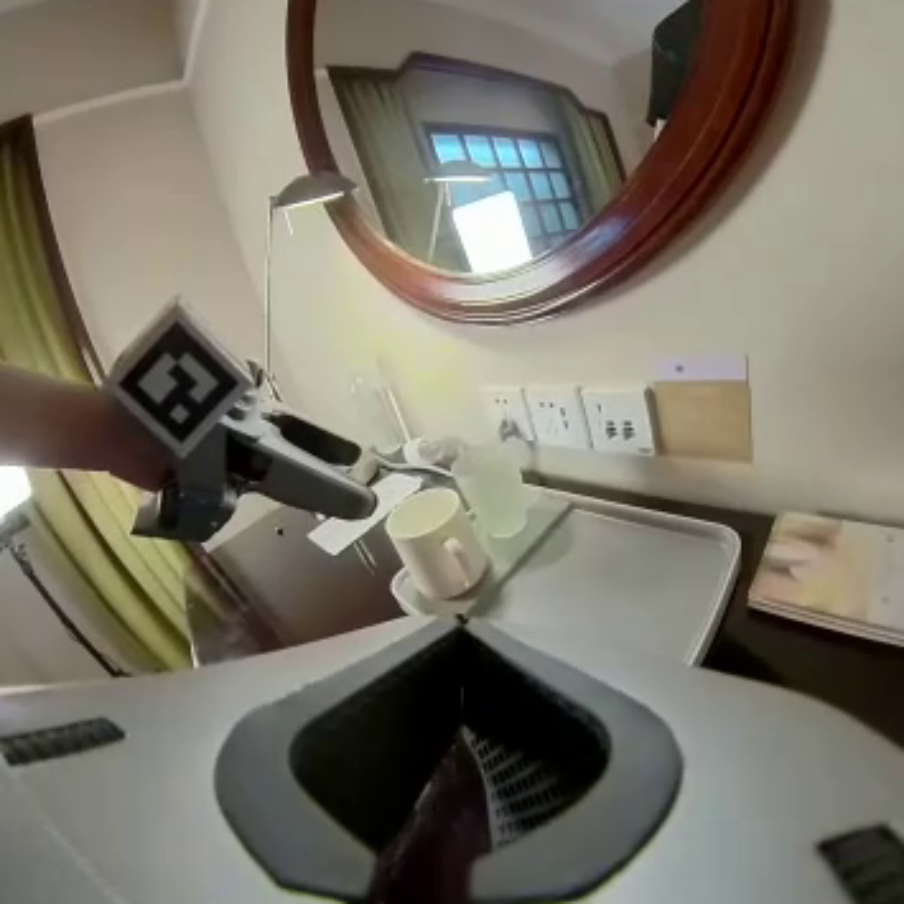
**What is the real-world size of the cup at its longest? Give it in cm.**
11.9

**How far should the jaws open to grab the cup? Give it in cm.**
8.0

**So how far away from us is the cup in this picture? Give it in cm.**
35.5

